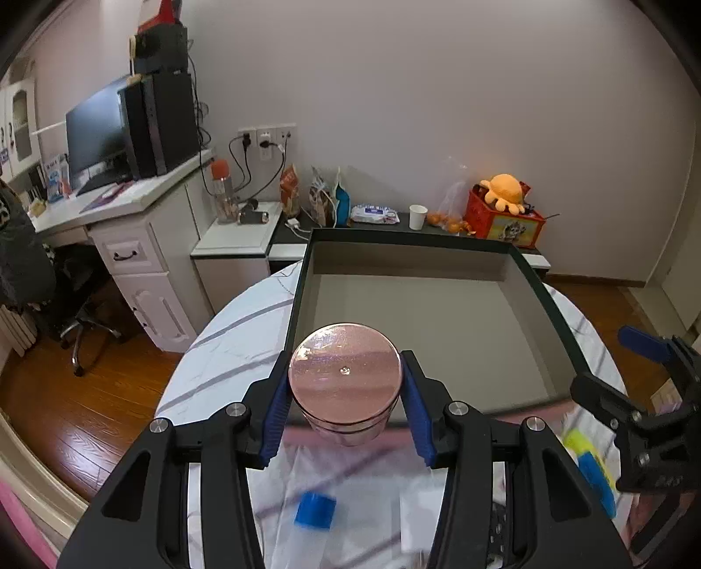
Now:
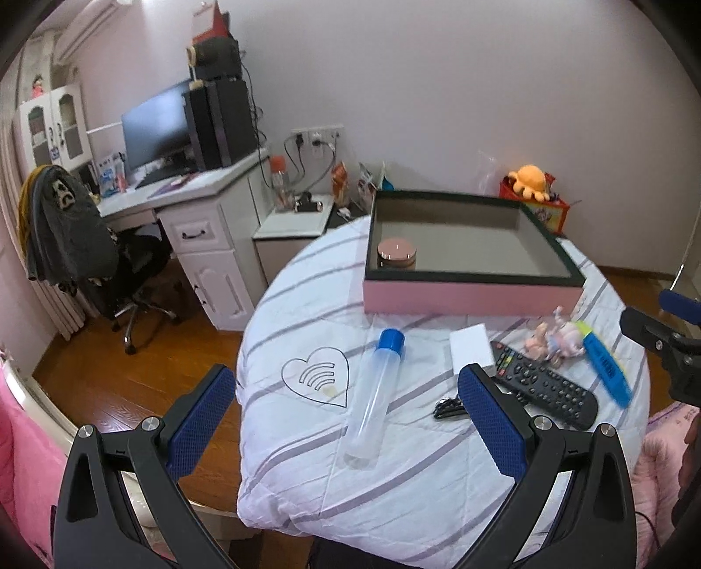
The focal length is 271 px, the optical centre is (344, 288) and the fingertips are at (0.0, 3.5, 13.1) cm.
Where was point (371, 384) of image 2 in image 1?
[288, 561]
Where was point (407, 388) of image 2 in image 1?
[339, 561]
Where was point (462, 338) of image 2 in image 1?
[415, 502]
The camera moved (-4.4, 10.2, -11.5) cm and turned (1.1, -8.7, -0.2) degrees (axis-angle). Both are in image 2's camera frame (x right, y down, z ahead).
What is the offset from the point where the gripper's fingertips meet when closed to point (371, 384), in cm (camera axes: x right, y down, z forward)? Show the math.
Match in image 1: (288, 561)
Lens distortion: too large to triangulate
Depth by eye: about 23.2 cm
Right of the camera: about 2.4 cm
Down from the camera: about 8.6 cm
From the fingertips = (right, down, depth) - fingertips = (2.4, 8.6, 23.2) - (0.0, 3.5, 13.1) = (2.4, 5.1, 10.1) cm
Between the fingers? no
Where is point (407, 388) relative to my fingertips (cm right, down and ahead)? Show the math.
Match in image 1: (339, 561)
Lens distortion: too large to triangulate
Depth by eye: about 22.6 cm
Right of the camera: about 5.7 cm
Down from the camera: about 9.0 cm
From the fingertips = (right, down, depth) - fingertips = (5.7, 9.0, 22.6) - (0.0, 3.5, 13.1) = (5.7, 5.5, 9.5) cm
Between the fingers? no
